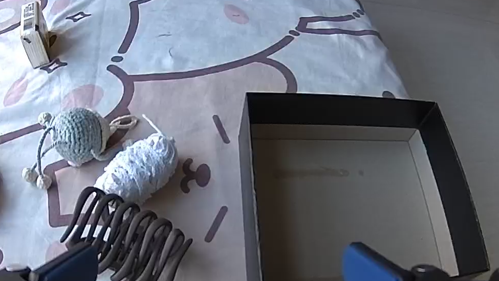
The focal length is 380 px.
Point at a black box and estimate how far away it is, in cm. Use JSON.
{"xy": [333, 169], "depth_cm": 36.8}
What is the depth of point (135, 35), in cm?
46.3
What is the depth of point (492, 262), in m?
0.497
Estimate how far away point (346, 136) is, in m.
0.380
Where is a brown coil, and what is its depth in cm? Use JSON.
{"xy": [137, 243], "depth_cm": 28.2}
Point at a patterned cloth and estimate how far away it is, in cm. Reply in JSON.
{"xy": [163, 37], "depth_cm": 46.1}
